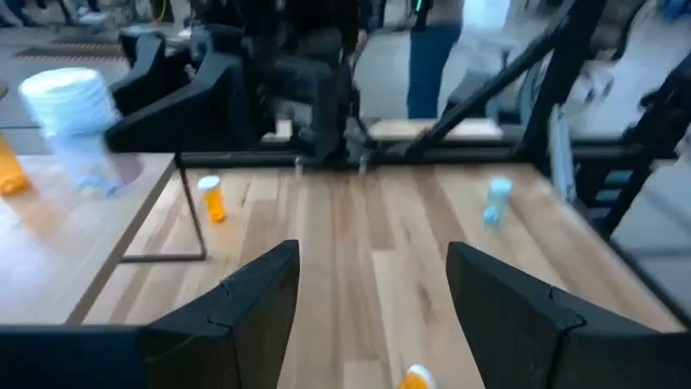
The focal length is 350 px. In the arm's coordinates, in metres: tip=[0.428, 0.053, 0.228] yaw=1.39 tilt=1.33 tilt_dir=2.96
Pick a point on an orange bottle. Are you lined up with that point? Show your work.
Orange bottle: pixel (19, 183)
Where the gripper would land if it went straight down: below the image
Error right in the image: about -0.288 m
Error up in the image: about 0.170 m
Image right, in the arm's axes = (cos(yaw), sin(yaw)) = (cos(1.39), sin(1.39)) = (0.180, 0.984)
Image up, in the arm's axes = (-sin(yaw), cos(yaw)) = (-0.984, 0.180)
Move = error right * image right + error up * image up = -0.288 * (0.180, 0.984) + 0.170 * (-0.984, 0.180) = (-0.219, -0.253) m
Target = tip + move = (0.428, 0.053) + (-0.219, -0.253) = (0.209, -0.200) m
Length of the move = sqrt((-0.219)^2 + (-0.253)^2) = 0.335 m
Lined up (within 0.02 m)? 0.335 >= 0.02, so no
